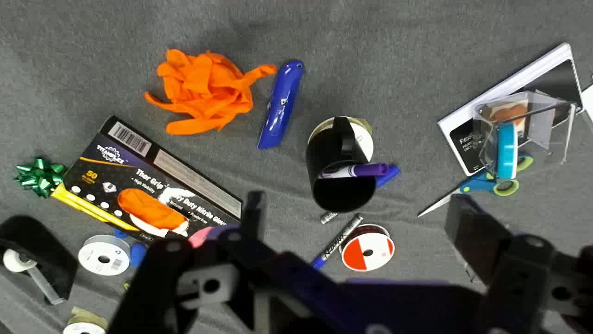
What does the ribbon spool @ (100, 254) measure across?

about 0.087 m

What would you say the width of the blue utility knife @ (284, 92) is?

about 0.032 m

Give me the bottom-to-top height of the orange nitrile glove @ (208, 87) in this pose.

about 0.068 m

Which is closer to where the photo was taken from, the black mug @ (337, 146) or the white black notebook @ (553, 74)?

the black mug

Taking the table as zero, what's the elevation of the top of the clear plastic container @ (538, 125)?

about 0.110 m

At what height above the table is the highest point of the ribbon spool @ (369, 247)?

about 0.026 m

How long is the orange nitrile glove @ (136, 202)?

about 0.096 m

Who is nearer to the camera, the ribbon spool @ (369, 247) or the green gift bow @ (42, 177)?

the green gift bow

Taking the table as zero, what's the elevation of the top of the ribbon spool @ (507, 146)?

about 0.116 m

